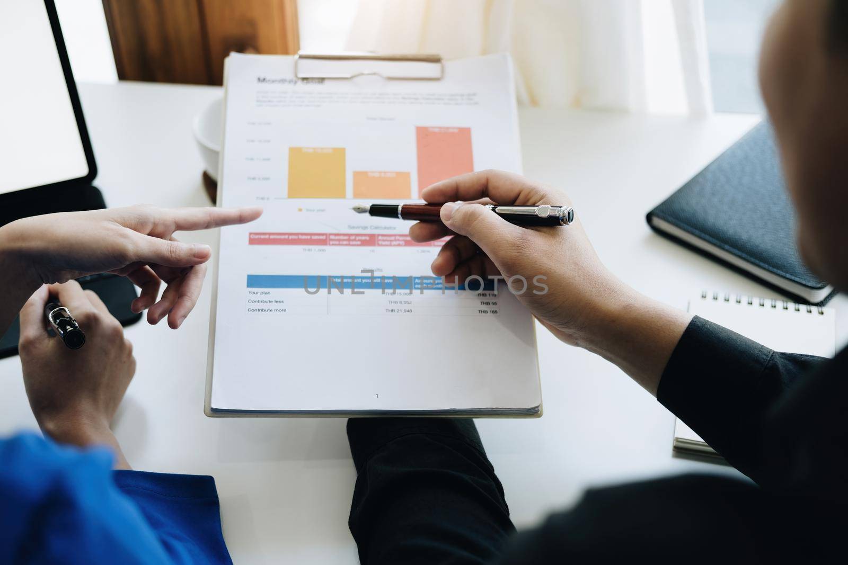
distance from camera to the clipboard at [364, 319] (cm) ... 62.8
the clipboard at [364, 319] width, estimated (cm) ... 21.3
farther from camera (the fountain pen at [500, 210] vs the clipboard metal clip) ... clipboard metal clip
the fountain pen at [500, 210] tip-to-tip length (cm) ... 14.7
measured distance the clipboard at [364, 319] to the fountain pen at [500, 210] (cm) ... 11.8
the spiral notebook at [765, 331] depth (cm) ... 67.1
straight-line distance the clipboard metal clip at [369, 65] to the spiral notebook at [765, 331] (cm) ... 35.8
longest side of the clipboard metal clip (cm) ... 11.6
